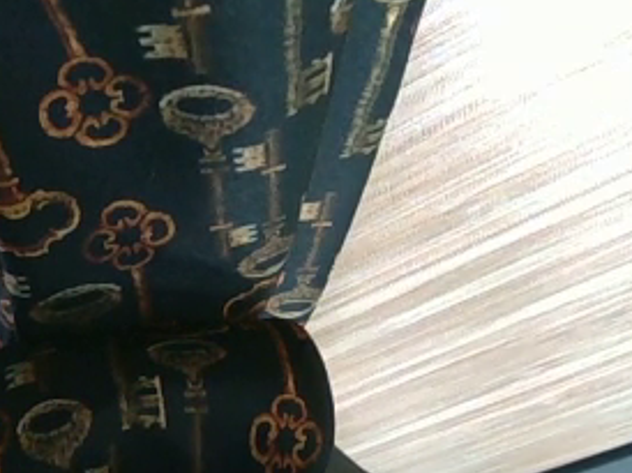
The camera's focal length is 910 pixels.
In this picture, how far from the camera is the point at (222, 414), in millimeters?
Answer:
It's 98mm away.
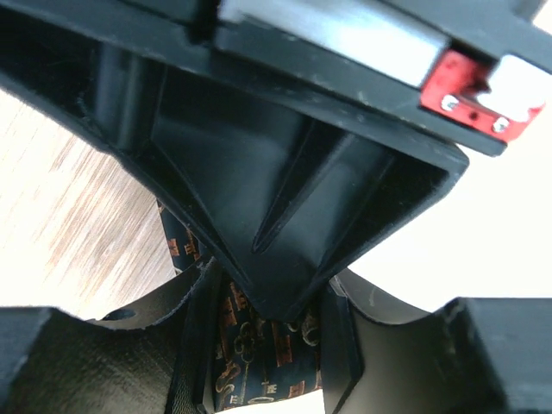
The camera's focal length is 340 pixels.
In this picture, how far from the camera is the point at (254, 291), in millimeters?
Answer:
It's 98mm away.
